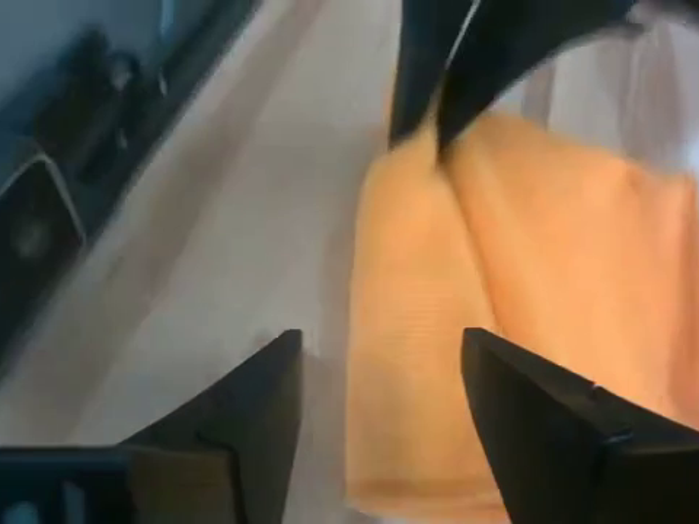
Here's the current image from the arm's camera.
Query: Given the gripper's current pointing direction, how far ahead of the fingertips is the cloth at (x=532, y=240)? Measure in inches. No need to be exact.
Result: ~3 in
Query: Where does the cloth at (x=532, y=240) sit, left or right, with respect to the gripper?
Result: right
